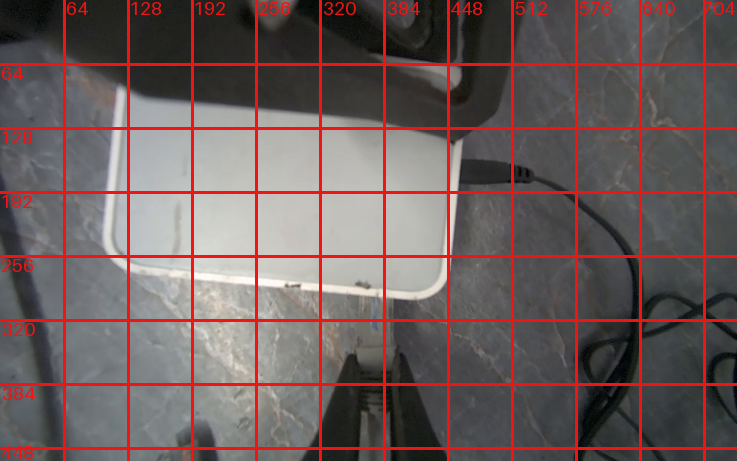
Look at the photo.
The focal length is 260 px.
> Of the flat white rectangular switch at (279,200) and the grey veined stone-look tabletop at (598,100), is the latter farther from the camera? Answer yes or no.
Yes.
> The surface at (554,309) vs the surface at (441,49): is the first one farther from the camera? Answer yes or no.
Yes.
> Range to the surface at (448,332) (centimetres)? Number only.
10.4
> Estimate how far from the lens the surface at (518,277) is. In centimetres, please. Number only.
10.6
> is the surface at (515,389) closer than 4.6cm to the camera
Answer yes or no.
No.
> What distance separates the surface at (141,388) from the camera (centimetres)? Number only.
9.7
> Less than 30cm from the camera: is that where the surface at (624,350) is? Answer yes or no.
Yes.
